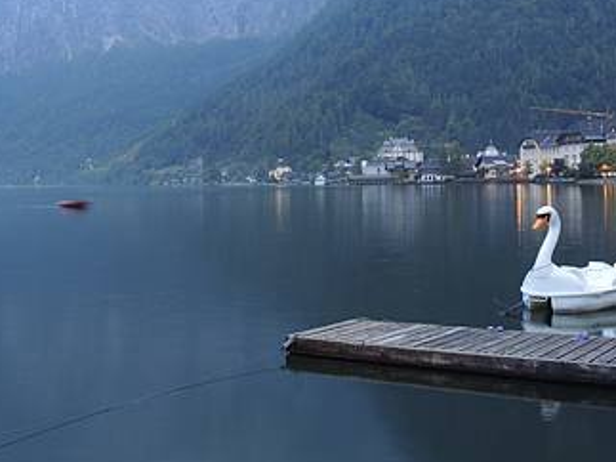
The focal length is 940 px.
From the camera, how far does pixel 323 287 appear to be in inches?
1801

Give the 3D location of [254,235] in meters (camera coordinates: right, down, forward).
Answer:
(-4.49, 0.40, 78.43)

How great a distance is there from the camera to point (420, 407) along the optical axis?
22382mm

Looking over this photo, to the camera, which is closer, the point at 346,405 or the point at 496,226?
the point at 346,405

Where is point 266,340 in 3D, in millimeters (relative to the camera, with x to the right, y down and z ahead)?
(-1470, 3788, 32742)

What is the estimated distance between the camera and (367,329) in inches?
1151

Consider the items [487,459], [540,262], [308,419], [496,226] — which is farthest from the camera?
[496,226]

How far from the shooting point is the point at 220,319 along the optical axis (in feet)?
124

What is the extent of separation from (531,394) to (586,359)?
1683 mm

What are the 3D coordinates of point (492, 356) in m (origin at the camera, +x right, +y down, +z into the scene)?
(4.70, 3.17, 24.50)

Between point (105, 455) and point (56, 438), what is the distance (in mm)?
2025

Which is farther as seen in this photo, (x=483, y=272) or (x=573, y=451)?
(x=483, y=272)

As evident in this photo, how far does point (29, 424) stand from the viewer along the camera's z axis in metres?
22.5

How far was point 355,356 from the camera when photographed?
27.3 m

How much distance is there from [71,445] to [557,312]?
19.4 metres

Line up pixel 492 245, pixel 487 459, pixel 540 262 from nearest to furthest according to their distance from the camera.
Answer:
pixel 487 459 → pixel 540 262 → pixel 492 245

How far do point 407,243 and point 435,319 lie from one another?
1297 inches

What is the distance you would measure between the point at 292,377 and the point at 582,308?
1283cm

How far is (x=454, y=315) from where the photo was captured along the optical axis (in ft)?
117

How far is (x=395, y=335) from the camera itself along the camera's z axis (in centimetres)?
2793

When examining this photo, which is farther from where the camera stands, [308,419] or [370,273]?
[370,273]

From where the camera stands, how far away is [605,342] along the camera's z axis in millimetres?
25466

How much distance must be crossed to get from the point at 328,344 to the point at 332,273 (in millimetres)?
22938
